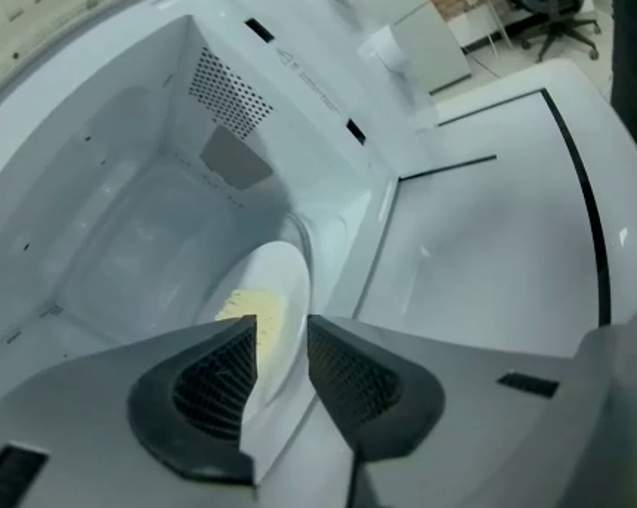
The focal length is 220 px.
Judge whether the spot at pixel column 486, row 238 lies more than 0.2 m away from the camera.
no
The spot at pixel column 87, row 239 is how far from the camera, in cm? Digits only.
19.7
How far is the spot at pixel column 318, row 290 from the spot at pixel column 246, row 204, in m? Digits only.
0.193
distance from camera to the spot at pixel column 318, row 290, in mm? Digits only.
150
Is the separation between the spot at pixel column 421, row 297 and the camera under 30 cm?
yes
